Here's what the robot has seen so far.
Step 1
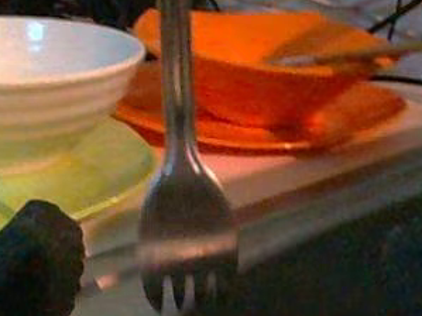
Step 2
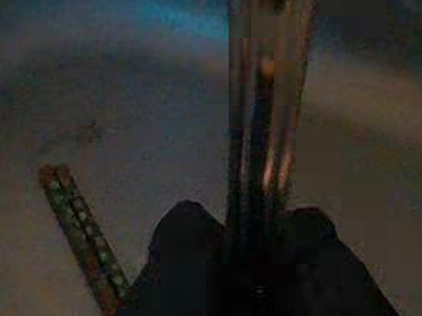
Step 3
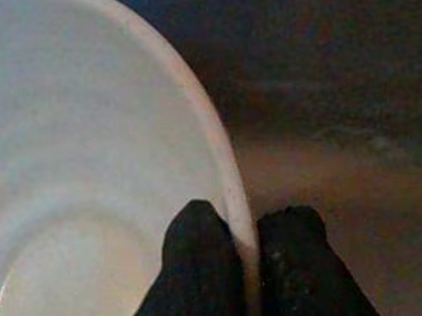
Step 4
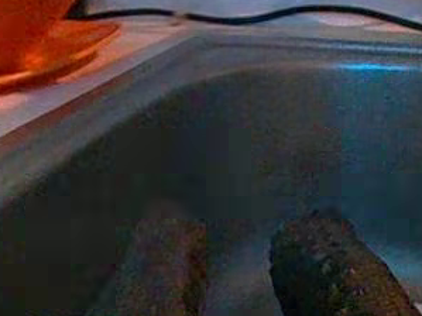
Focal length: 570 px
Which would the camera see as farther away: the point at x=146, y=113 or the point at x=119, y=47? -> the point at x=119, y=47
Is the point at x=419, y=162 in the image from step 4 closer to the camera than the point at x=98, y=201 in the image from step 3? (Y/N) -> N
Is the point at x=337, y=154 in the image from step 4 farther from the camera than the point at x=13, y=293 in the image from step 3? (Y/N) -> Y
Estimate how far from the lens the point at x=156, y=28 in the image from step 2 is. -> roughly 0.290 meters
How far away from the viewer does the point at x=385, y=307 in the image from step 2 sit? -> roughly 0.069 meters
